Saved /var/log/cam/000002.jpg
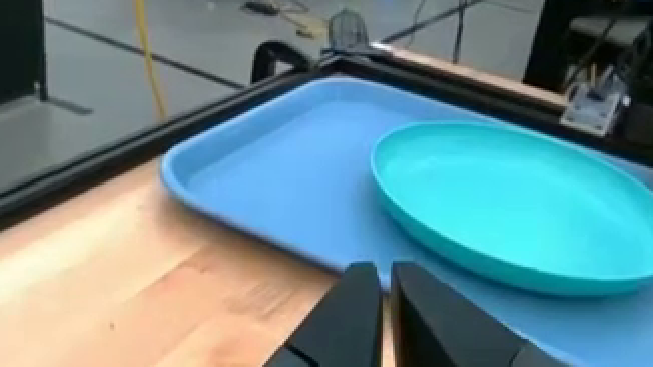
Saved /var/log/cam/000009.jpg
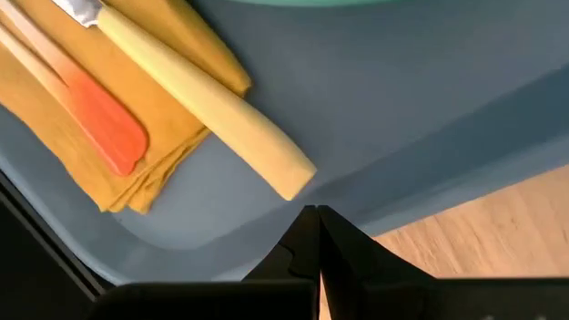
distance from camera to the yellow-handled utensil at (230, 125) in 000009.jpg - 118 mm
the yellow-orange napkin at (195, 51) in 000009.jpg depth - 117 mm
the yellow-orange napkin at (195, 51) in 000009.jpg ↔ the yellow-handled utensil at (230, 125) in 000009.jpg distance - 32 mm
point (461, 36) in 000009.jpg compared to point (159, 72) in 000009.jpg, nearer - point (461, 36) in 000009.jpg
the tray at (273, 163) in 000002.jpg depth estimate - 568 mm
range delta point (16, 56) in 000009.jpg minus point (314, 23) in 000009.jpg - 30 mm
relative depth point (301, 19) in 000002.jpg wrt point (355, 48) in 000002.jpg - 3062 mm
